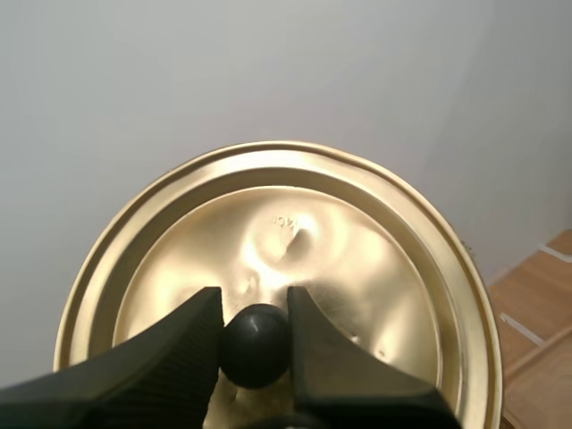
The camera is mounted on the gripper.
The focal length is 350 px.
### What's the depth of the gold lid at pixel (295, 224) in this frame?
14.5 centimetres.

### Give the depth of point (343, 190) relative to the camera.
14.3 centimetres.

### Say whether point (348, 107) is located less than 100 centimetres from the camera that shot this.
Yes.

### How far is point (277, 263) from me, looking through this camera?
14.1 centimetres.

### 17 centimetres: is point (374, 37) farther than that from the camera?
Yes.

